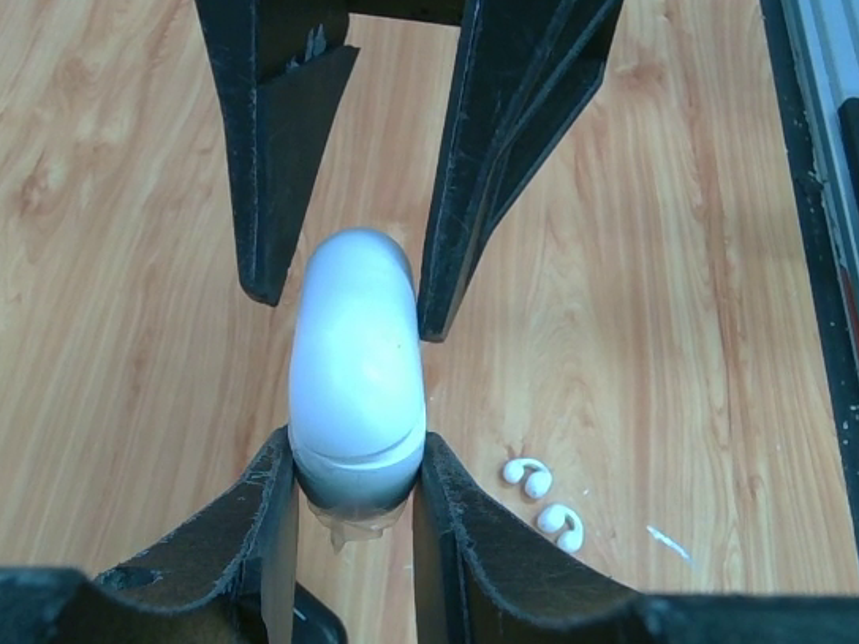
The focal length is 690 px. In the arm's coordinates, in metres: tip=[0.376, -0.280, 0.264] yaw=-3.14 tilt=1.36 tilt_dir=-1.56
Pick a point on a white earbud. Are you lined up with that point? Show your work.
White earbud: at (557, 518)
Where the gripper would land if lowered straight down: (360, 445)
Error right in the image: about 0.109 m
Error up in the image: about 0.048 m (measured in the arm's xy plane; from this camera angle, the point appears below the landing spot)
Image right, in the arm's axes = (cos(yaw), sin(yaw)) = (cos(-3.14), sin(-3.14)) = (-1.000, -0.002)
Image up, in the arm's axes = (-sin(yaw), cos(yaw)) = (0.002, -1.000)
Move = error right * image right + error up * image up = 0.109 * (-1.000, -0.002) + 0.048 * (0.002, -1.000) = (-0.109, -0.048) m
New position = tip + move = (0.376, -0.280) + (-0.109, -0.048) = (0.267, -0.328) m
Length of the move = sqrt((-0.109)^2 + (-0.048)^2) = 0.119 m
Lined up (within 0.02 m)? 0.119 >= 0.02, so no
